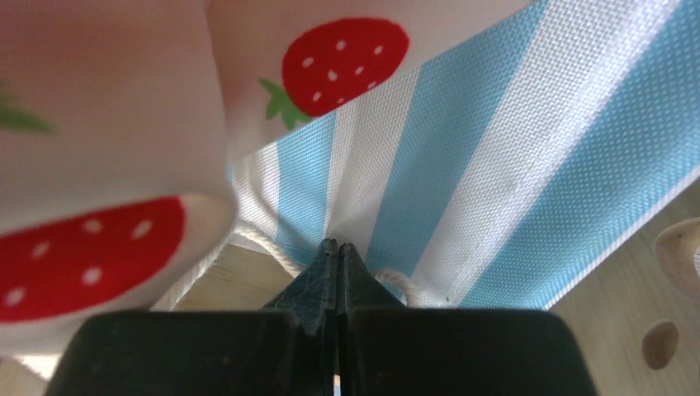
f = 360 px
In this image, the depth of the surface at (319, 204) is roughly 12.7 centimetres.
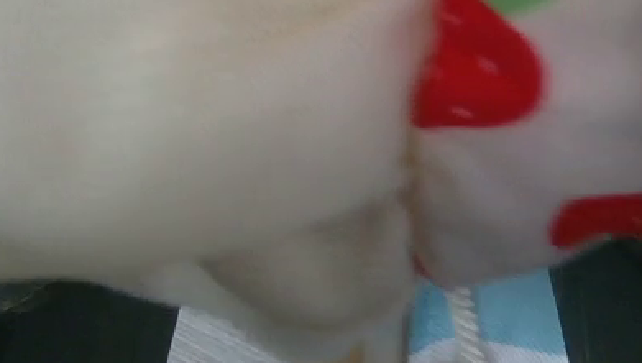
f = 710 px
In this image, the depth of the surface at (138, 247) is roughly 8.9 centimetres.
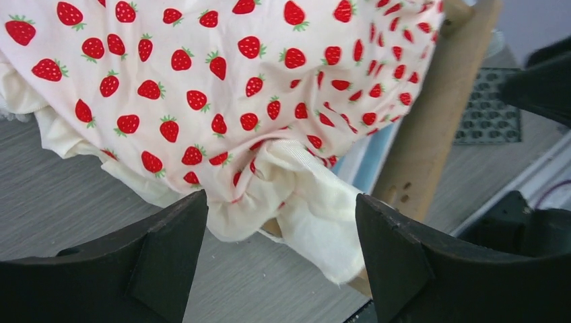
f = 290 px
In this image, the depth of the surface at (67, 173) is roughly 34.7 centimetres.
